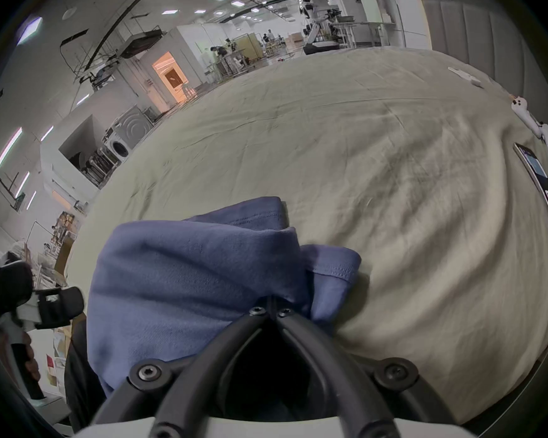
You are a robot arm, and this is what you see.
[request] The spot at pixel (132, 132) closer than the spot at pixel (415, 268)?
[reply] no
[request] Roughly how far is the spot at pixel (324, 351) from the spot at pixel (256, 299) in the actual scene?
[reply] 2.3 inches
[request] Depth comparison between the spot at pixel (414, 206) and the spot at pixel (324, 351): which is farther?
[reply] the spot at pixel (414, 206)
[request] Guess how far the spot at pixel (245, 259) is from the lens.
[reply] 3.9 inches
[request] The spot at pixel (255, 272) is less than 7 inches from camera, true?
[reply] yes
